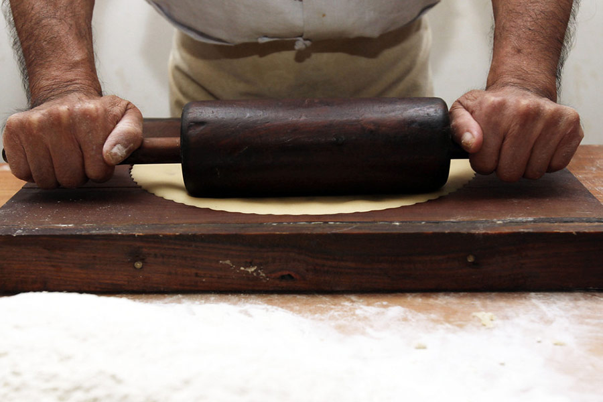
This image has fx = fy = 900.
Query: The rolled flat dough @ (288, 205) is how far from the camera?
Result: Approximately 74.1 cm.
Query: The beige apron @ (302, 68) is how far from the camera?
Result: Approximately 96.7 cm.
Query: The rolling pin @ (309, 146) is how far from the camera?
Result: Approximately 74.0 cm.
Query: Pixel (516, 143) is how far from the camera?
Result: Approximately 74.6 cm.
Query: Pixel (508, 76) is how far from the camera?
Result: Approximately 80.6 cm.
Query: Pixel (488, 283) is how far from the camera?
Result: Approximately 68.1 cm.
